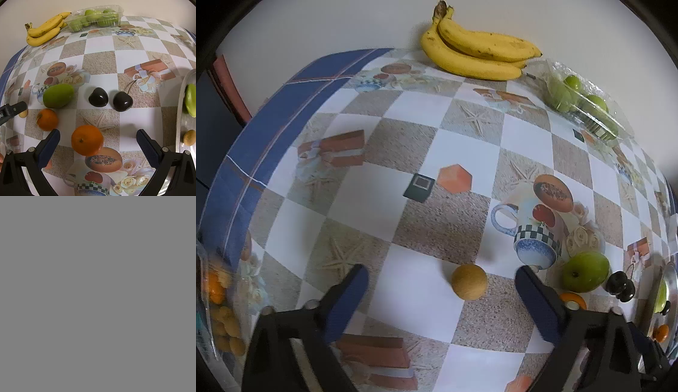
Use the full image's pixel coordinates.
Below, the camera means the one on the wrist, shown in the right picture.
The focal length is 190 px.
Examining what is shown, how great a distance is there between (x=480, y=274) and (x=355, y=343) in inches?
4.40

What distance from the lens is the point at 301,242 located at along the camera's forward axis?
131 mm

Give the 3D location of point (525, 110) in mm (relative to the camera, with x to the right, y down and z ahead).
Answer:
(115, -137, 204)

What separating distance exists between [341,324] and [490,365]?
0.117 m

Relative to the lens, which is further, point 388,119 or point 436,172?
point 388,119

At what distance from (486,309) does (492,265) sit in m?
0.036

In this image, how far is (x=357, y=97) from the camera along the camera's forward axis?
200mm

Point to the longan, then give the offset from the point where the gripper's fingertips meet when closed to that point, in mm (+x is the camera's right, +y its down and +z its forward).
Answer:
(469,281), offset (19, 10, -19)

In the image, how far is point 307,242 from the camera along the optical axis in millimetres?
132

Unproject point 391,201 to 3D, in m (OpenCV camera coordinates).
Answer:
(-0.040, -0.009, 0.150)

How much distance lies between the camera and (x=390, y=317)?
11.7 cm

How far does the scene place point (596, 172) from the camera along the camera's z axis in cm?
17.9

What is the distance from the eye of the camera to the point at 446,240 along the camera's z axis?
141 mm

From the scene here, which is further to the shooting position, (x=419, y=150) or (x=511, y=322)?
(x=419, y=150)

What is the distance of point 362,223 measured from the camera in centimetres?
14.2

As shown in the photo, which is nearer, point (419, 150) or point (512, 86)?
point (419, 150)

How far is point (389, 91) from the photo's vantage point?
0.204 metres

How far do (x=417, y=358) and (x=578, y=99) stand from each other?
36.7 cm
